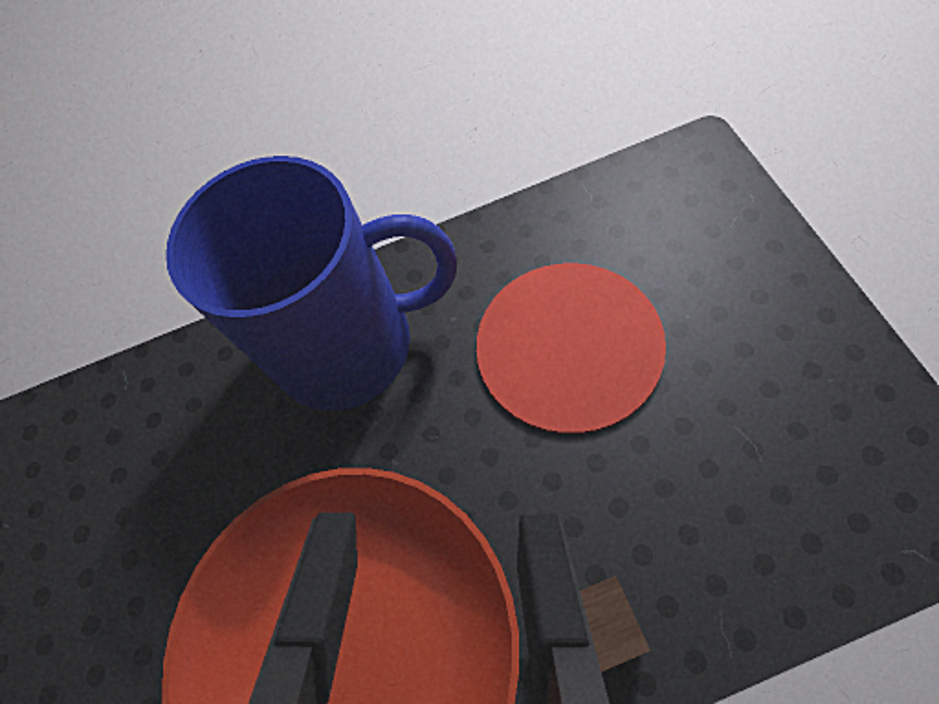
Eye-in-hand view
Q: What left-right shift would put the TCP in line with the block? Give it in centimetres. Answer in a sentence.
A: The side-to-side move that centers the gripper on the block is 6.7 cm to the right.
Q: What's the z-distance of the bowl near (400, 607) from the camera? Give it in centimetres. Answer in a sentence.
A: The distance between the lens and the bowl is 29.7 cm.
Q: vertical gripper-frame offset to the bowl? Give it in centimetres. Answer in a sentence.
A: To line the gripper up with the bowl in its own frame, it must move 12.5 cm down.
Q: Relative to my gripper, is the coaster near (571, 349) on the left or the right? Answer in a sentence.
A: To bring the tool in line with the coaster, nudge it right.
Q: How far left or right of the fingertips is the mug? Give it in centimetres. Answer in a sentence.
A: Lining my fingers up with the mug takes a sideways move of 8.6 cm to the left.
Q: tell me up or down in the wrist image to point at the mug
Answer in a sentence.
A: Aiming the end effector at the mug requires, in the camera image, a move up.
